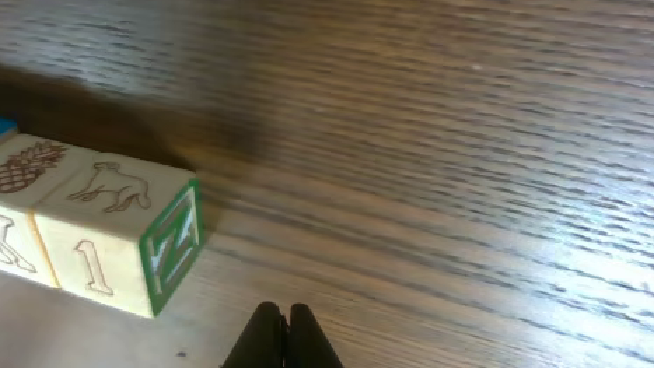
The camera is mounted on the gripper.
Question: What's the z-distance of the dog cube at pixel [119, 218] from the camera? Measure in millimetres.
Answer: Maybe 108 millimetres.

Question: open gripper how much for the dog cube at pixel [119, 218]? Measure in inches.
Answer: Just about 1.7 inches.

